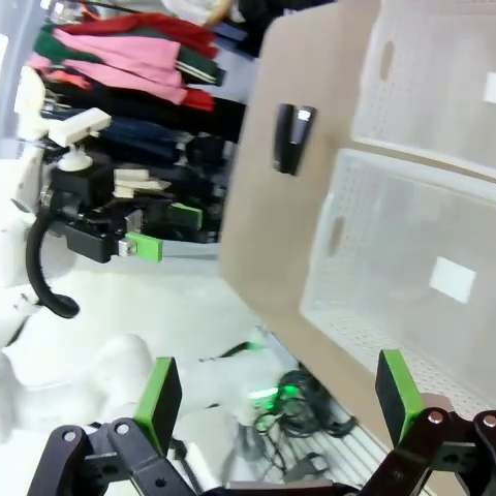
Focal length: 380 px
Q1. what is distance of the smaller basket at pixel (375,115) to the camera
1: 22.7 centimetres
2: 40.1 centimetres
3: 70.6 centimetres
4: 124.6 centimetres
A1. 2

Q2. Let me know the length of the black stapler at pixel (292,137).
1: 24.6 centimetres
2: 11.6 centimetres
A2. 2

